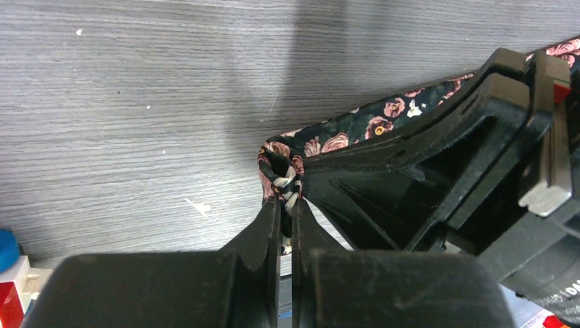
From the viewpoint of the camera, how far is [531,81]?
0.307 feet

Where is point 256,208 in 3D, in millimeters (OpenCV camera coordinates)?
(-27, 34, 234)

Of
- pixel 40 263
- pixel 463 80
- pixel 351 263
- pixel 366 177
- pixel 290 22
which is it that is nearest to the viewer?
pixel 351 263

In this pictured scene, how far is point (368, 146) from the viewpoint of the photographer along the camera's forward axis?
0.144 meters

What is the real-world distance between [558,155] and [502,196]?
0.026 meters

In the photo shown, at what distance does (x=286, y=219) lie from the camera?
107mm

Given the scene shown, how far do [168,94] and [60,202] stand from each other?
96 mm

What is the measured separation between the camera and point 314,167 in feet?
0.514

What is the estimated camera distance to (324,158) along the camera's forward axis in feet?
0.523

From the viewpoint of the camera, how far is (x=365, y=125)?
0.682ft

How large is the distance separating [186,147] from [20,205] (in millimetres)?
100

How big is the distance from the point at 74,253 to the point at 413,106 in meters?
0.261

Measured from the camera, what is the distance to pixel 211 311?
3.0 cm

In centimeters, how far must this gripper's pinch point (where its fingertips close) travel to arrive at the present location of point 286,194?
1.3

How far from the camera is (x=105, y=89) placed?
154mm

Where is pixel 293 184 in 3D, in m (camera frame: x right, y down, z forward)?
(0.002, 0.009, 0.142)

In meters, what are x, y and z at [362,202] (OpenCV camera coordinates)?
(0.036, 0.018, 0.145)

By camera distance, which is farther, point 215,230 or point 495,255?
point 215,230

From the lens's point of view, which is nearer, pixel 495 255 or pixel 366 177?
pixel 495 255

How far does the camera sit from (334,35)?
0.592ft

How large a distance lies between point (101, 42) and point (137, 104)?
0.113 feet

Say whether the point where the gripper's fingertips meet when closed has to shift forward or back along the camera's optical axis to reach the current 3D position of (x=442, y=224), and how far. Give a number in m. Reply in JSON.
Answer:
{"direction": "back", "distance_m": 0.040}

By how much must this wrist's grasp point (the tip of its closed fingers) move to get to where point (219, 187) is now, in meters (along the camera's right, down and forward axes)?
(-0.048, -0.002, 0.063)

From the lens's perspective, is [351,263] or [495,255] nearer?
[351,263]

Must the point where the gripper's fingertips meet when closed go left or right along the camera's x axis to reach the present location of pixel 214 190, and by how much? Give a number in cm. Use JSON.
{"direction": "left", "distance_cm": 5.2}

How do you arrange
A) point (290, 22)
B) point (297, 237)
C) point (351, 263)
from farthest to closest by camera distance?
point (290, 22), point (297, 237), point (351, 263)

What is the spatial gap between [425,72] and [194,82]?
0.164m
